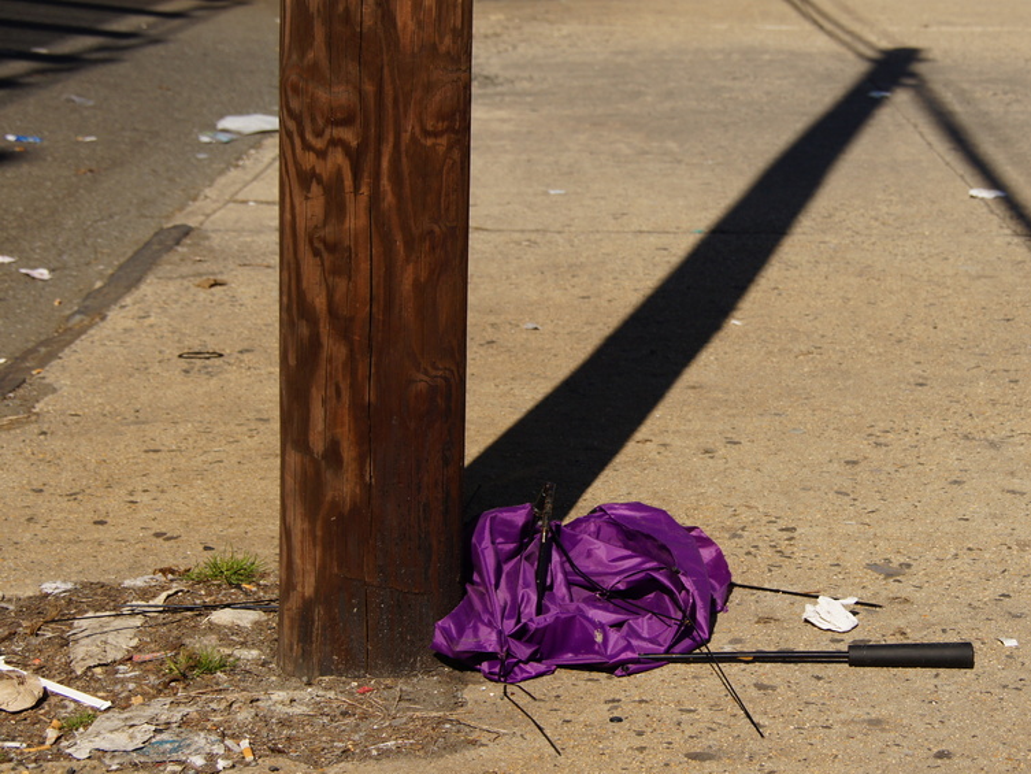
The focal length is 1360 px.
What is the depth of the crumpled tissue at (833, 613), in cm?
347.3
